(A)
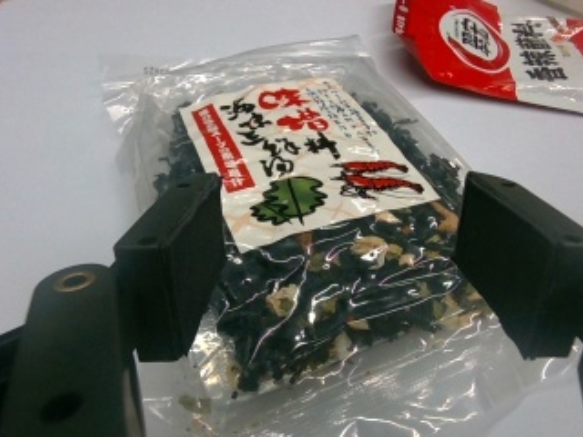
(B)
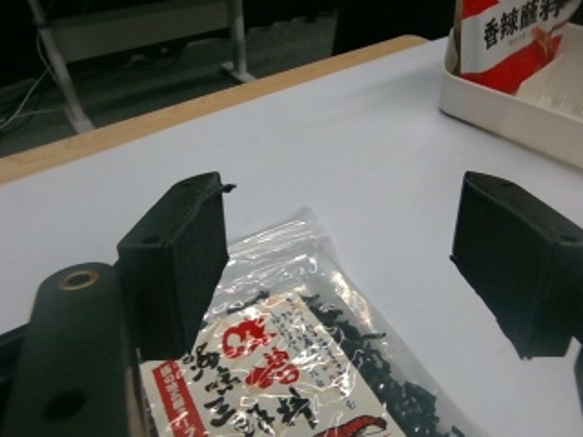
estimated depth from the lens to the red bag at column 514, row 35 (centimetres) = 39.8
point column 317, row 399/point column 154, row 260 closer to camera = point column 154, row 260
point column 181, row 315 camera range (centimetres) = 7.9
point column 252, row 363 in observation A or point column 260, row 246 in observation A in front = point column 252, row 363 in observation A
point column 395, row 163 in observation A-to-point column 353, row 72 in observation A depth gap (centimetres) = 7.2
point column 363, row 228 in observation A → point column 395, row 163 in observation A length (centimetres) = 5.3
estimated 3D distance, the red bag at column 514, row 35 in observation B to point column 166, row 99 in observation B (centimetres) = 169.2
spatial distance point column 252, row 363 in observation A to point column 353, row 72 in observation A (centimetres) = 21.2
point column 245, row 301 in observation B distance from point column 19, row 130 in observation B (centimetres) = 178.2
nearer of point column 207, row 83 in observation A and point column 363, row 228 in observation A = point column 363, row 228 in observation A
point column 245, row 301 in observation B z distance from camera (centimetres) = 25.1
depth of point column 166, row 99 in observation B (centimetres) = 184.5
